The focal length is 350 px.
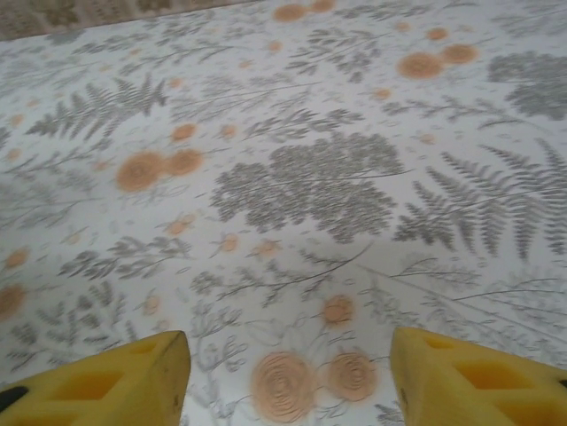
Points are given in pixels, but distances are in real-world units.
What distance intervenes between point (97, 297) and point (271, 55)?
0.963 feet

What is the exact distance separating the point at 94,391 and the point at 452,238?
0.228 meters

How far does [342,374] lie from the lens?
0.203 metres

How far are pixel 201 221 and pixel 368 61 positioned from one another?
0.760 ft

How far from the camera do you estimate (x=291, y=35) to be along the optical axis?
0.393 metres

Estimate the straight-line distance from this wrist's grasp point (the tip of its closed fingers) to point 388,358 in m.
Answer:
0.135

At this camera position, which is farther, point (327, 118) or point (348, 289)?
point (327, 118)

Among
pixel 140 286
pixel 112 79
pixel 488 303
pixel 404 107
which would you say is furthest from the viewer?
pixel 112 79

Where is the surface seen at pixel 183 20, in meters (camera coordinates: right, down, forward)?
(-0.133, -0.249, 0.446)

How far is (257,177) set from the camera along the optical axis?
0.951ft

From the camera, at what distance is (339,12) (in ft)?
1.324

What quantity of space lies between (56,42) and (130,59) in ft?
0.466

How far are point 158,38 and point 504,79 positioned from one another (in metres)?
0.391

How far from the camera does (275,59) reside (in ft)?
1.224

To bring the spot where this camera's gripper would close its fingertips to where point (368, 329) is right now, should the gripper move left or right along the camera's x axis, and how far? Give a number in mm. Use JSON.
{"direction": "right", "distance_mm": 50}

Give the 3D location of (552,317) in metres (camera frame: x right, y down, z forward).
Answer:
(0.157, 0.062, 0.202)

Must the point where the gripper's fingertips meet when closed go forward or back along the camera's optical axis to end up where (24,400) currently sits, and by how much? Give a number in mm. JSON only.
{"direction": "back", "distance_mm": 33}

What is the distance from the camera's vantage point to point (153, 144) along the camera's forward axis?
0.330 meters

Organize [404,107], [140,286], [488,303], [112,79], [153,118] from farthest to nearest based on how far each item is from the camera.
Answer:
[112,79], [153,118], [404,107], [140,286], [488,303]

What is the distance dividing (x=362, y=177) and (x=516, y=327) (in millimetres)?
141

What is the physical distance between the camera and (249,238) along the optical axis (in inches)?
10.26

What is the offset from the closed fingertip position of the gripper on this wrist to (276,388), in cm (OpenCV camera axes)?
(-0.7, 6.8, 11.0)

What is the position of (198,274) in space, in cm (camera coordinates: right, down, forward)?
(-6.3, 4.5, 25.1)

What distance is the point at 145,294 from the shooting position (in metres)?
0.248

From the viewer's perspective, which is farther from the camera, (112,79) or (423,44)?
(112,79)

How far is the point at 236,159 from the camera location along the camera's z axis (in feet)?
0.999

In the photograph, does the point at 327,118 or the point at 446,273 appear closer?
the point at 446,273
